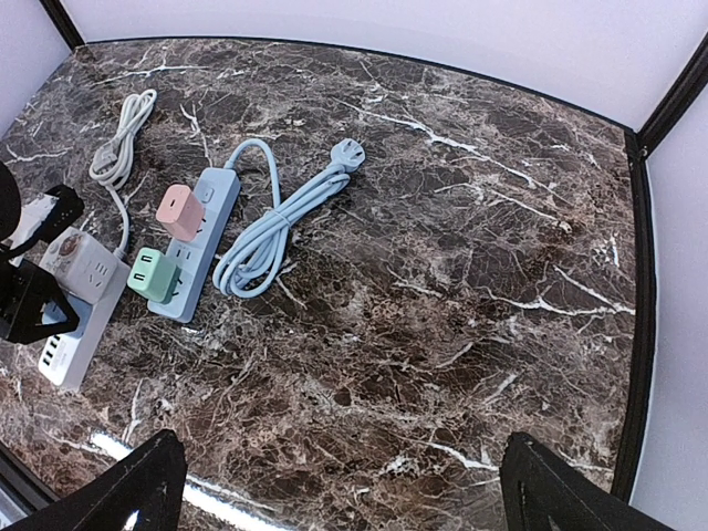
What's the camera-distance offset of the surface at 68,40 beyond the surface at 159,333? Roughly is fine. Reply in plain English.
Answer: 266 millimetres farther.
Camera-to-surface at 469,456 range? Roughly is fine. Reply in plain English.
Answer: It's roughly 299 millimetres from the lens.
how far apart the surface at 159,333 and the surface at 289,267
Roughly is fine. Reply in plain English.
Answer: Roughly 154 millimetres in a straight line.
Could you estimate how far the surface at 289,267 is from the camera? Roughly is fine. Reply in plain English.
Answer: 380 millimetres from the camera.
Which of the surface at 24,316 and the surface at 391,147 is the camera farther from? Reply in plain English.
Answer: I think the surface at 391,147.
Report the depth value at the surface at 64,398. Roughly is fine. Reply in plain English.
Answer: About 332 millimetres.
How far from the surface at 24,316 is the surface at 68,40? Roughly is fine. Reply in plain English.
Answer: Straight line: 805 millimetres.
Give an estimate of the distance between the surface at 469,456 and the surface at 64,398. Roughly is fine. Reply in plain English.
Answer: Straight line: 432 millimetres.
